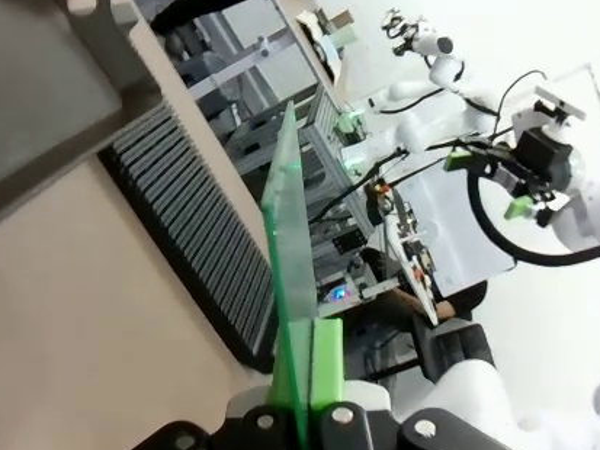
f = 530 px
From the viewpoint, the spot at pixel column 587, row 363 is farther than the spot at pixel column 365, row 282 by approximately 2.5 feet.
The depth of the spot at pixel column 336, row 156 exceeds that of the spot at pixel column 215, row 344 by 5.6 feet.
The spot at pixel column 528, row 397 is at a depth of 12.3 feet.
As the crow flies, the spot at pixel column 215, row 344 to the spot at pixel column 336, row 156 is 5.8 feet.
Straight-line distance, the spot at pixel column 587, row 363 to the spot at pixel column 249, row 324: 12.9 feet.
